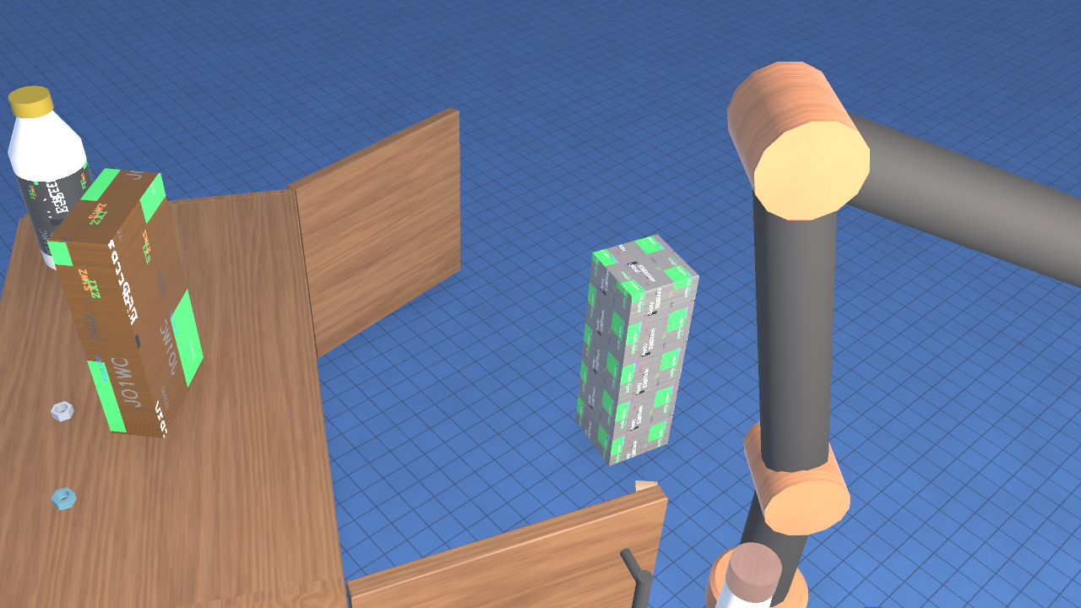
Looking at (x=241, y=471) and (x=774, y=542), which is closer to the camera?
(x=241, y=471)

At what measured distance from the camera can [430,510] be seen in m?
0.970

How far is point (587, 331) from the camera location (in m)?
0.982

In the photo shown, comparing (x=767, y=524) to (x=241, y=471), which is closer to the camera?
(x=241, y=471)

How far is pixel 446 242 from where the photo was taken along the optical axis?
47.64 inches

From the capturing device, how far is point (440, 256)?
1.213 m

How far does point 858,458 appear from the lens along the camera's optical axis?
1.048 meters

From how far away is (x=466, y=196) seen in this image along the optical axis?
4.571 feet

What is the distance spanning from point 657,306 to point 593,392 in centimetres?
14.7

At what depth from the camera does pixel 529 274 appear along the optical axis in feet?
4.144

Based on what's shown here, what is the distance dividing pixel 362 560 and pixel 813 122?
1.963ft

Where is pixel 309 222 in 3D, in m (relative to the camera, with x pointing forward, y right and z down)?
(1.013, -0.236, -0.083)

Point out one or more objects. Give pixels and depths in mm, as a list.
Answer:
- box (633, 346): 923 mm

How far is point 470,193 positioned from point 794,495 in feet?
2.535

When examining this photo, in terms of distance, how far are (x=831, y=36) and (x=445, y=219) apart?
3.357ft

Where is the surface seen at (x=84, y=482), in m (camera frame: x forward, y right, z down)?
(0.689, -0.317, 0.124)

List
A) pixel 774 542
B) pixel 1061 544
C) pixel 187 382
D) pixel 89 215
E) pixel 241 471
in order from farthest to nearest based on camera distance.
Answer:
pixel 1061 544 > pixel 774 542 > pixel 187 382 > pixel 241 471 > pixel 89 215

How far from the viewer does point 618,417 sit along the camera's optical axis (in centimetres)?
97.9
